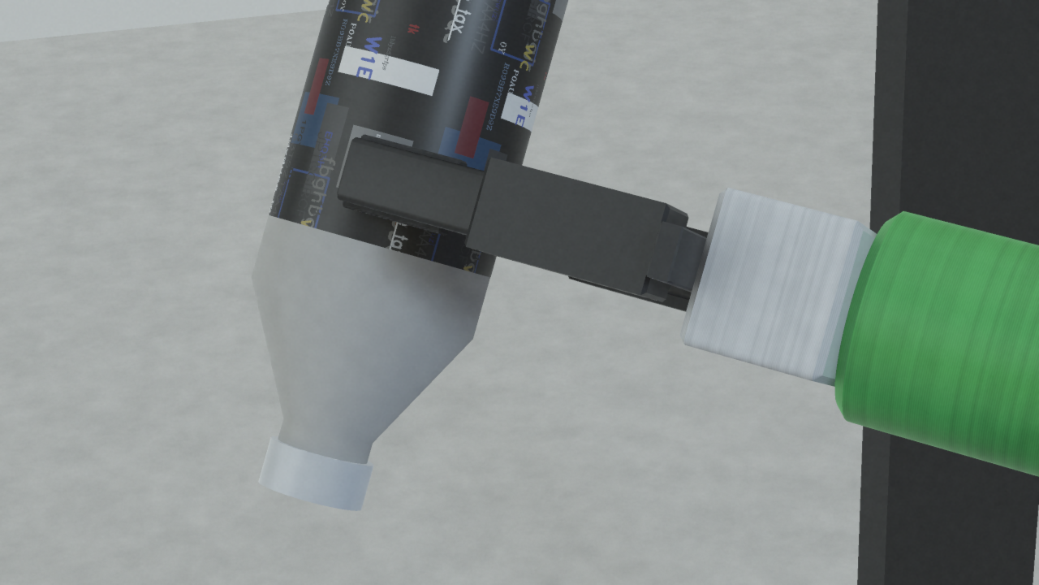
[request] What's the z-distance of the spot at 996,461 from the camera in cm?
[reply] about 55.4 cm
[request] Let me know the depth of the bottle located at 368,274. Measure in cm.
[reply] about 58.6 cm
[request] What's the range from the camera to the spot at 33,415 in cm?
[reply] about 288.2 cm
